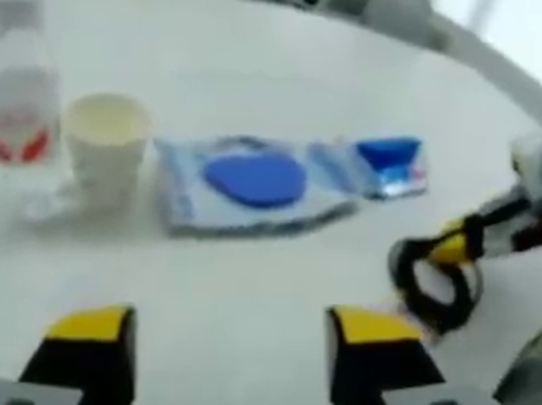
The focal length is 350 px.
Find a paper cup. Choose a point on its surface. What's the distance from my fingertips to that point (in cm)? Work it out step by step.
Where the fingertips would meet: at (222, 301), depth: about 12.4 cm
Paper cup: at (108, 124), depth: about 24.5 cm
Forward = object depth - fingertip depth = 24.5 - 12.4 = 12.1 cm
Right of the fingertips: about -8.7 cm
Down from the fingertips: about -8.3 cm
Straight-line distance = sqrt(forward^2 + right^2 + down^2) = sqrt(12.1^2 + (-8.7)^2 + (-8.3)^2) = 17.1 cm
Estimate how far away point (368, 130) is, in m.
0.52
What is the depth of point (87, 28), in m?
0.57
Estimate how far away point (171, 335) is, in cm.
21.0
